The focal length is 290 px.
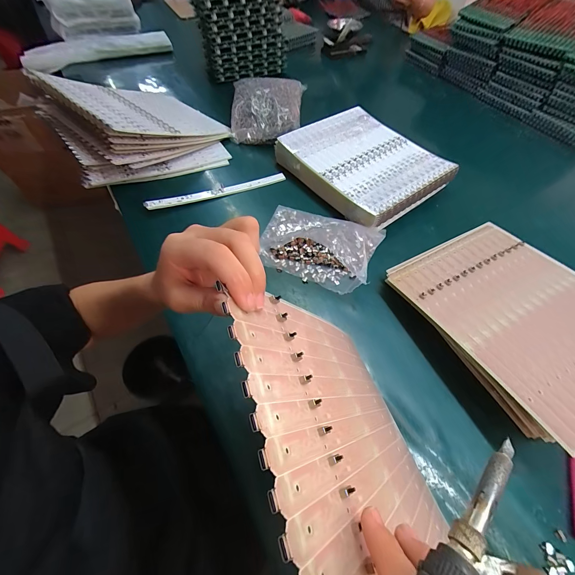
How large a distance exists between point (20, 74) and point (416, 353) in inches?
89.61

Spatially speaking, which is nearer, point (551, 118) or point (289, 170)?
point (289, 170)

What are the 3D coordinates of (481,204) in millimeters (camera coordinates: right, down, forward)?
(671, -288, 1001)

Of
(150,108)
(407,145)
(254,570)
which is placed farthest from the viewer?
(150,108)

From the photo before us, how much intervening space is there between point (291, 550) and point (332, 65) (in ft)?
4.53

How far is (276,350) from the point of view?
20.0 centimetres

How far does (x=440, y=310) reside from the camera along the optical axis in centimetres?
40.8

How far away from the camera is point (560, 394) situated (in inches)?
13.13

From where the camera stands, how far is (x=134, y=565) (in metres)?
0.35

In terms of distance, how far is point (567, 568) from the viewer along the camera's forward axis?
0.30 meters

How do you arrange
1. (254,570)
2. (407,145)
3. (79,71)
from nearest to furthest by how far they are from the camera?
(254,570) → (407,145) → (79,71)

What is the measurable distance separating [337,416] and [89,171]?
63.9 cm

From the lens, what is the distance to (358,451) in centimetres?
21.8

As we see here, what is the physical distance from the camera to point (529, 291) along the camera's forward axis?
0.43 metres

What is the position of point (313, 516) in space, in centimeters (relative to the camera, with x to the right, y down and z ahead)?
(1.3, 11.3, 14.3)

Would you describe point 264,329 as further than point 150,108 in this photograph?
No

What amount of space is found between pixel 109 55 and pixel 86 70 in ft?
0.34

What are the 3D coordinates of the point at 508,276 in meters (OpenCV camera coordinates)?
(0.343, -0.017, 0.450)

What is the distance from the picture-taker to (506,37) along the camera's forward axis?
2.514 ft

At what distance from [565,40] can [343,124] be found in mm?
610

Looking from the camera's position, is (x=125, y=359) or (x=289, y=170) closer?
(x=289, y=170)

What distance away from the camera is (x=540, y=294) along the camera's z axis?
16.81 inches

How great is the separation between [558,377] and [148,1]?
187.2 centimetres
